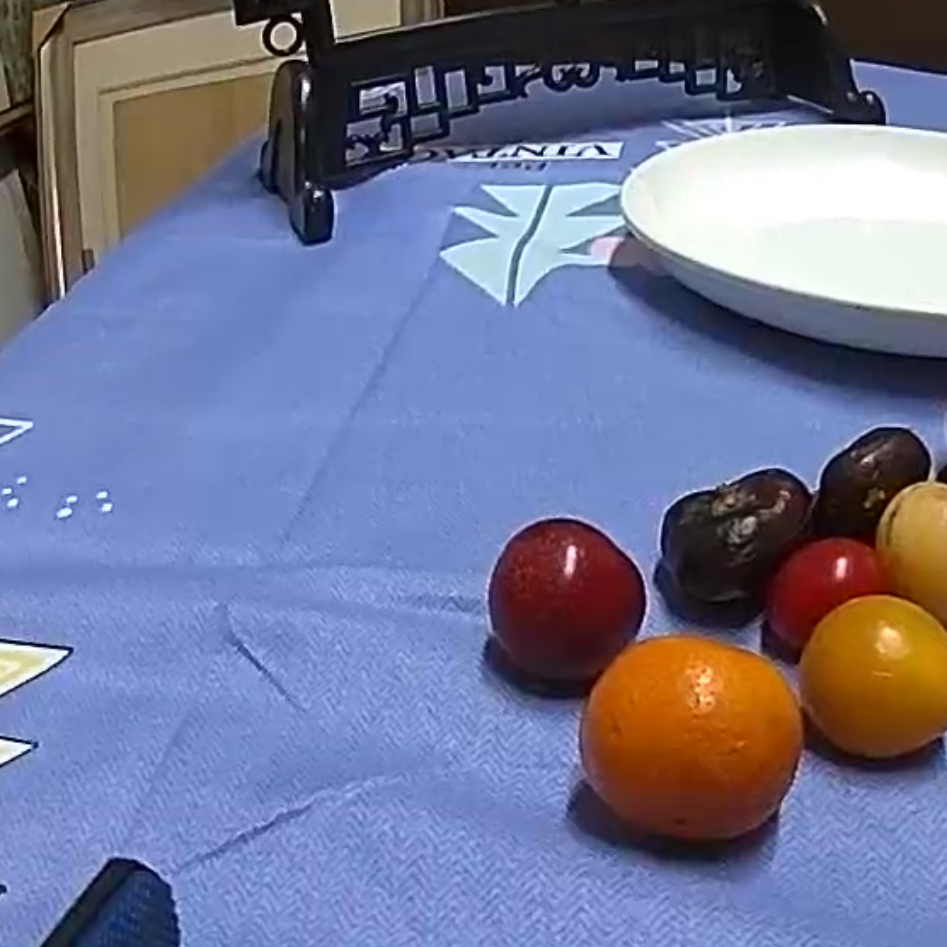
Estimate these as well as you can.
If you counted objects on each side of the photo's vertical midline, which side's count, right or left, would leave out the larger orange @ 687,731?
left

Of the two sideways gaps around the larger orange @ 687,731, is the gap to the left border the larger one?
yes

